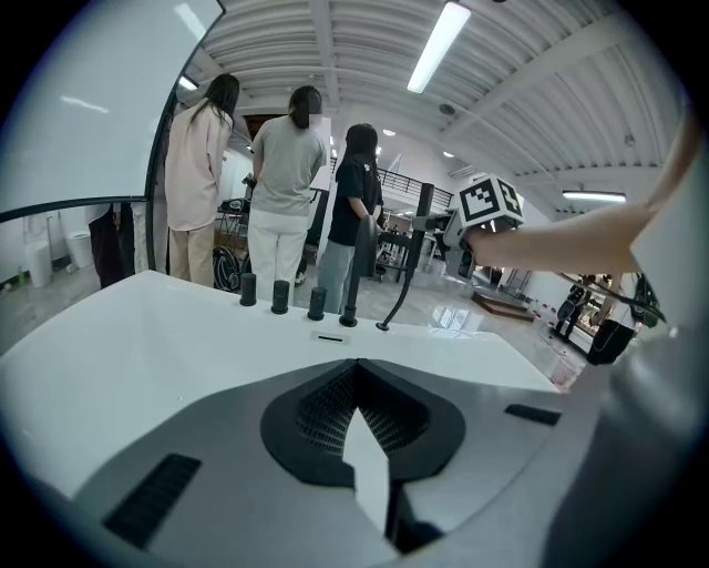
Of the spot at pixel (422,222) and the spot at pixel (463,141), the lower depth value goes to the spot at pixel (422,222).
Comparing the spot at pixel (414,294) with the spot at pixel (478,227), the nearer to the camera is the spot at pixel (478,227).
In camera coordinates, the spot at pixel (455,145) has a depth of 6.9 ft.
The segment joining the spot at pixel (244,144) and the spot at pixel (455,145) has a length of 16.6 ft.
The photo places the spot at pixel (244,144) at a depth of 10.8 ft.
